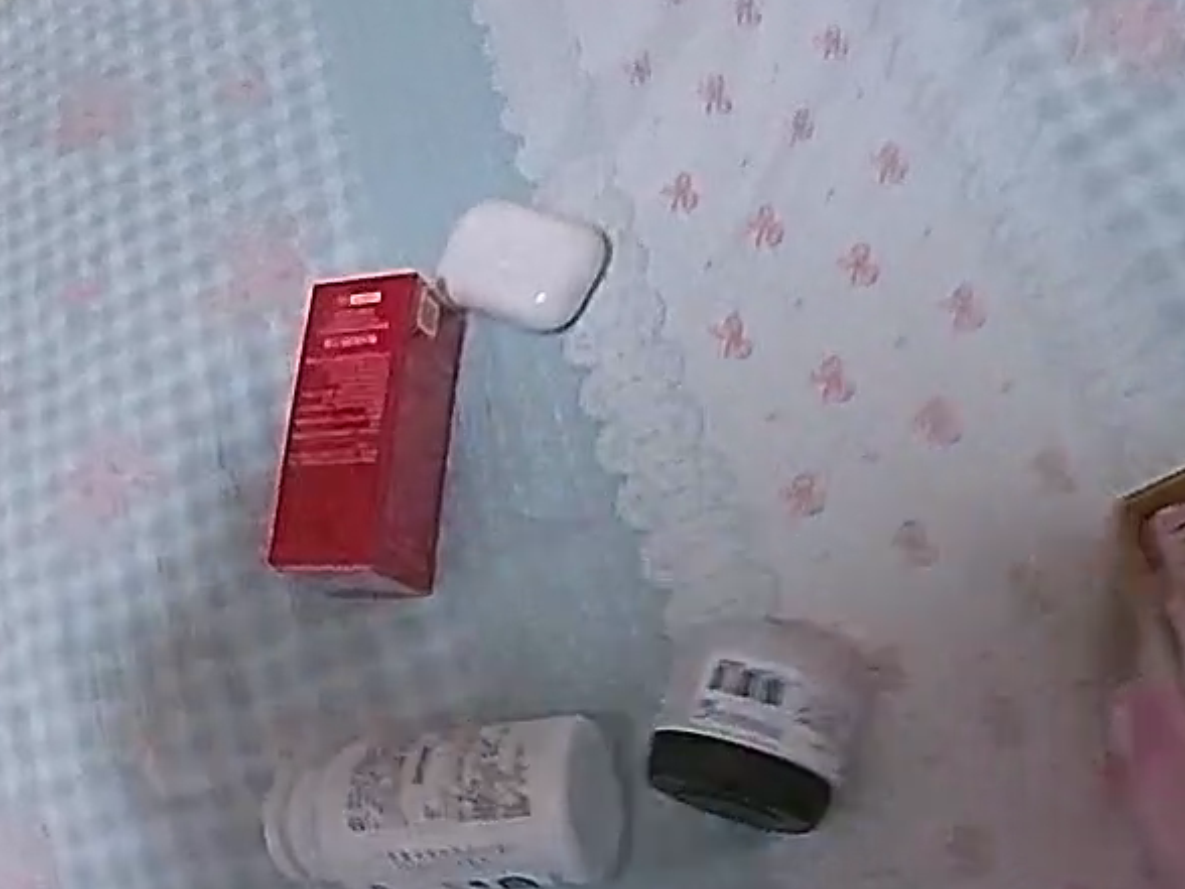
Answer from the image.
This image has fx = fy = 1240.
Query: Left or right: which way does the black lid travel to reach the cardboard box seen at (375, 382) in this shot?
Result: left
Query: Looking through the camera, how would the cardboard box seen at (375, 382) have to move, left/right, up/down and forward/back, to end up at the white bottle seen at (476, 809)? Measure in millimetres.
Result: 43 millimetres right; 127 millimetres down; 50 millimetres back
Query: Is the cardboard box seen at (375, 382) less than 80 millimetres in width? Reply YES or NO.
Result: YES
Query: With respect to the black lid, does the cardboard box seen at (375, 382) appear down or up in the frame?
Result: up
